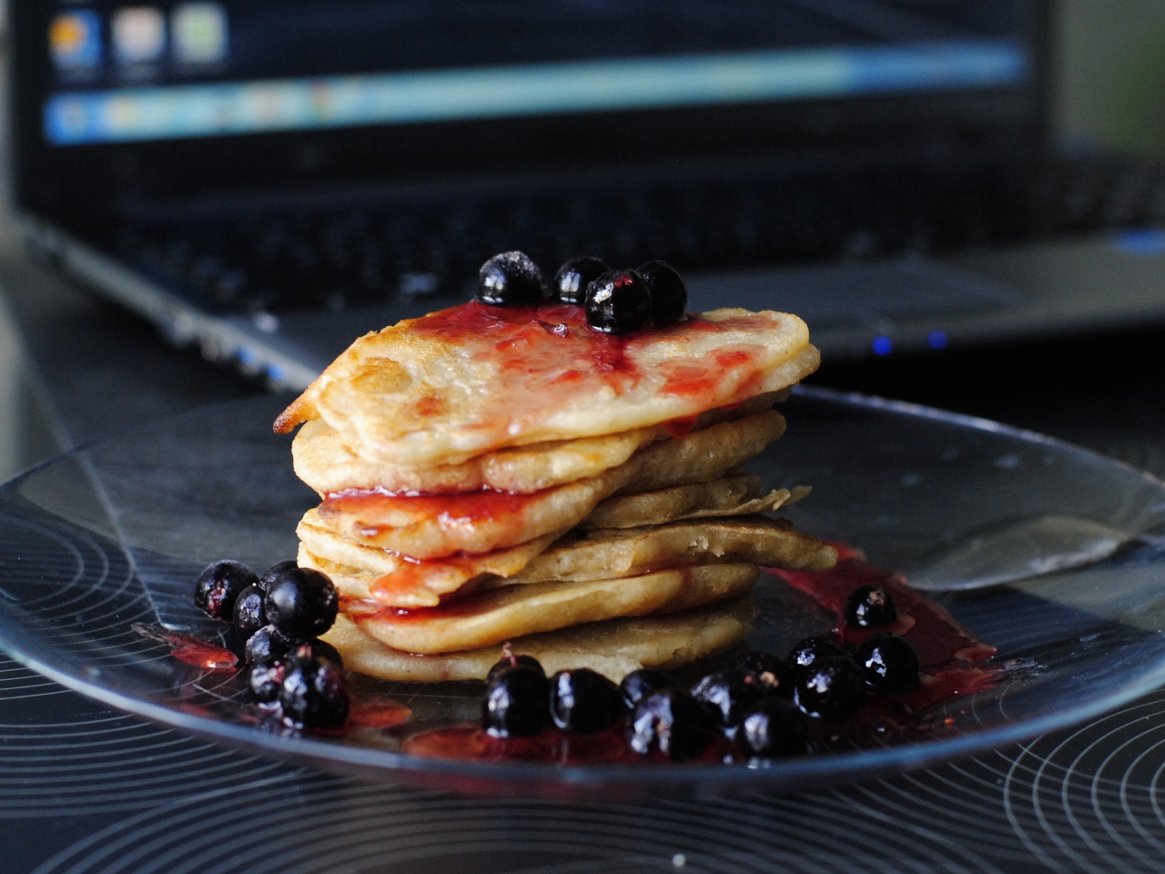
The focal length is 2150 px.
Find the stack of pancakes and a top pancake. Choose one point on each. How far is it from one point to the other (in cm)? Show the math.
Stack of pancakes: at (546, 488), depth ≈ 34.7 cm
Top pancake: at (541, 377), depth ≈ 35.5 cm
Difference across the image ≈ 1.8 cm
Depth difference = 35.5 - 34.7 = 0.8 cm
Straight-line distance = √(difference across the image² + depth difference²) = √(1.8² + 0.8²) = 2.0 cm
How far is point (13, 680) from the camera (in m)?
0.374
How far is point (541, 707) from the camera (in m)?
0.322
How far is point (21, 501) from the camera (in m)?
0.379
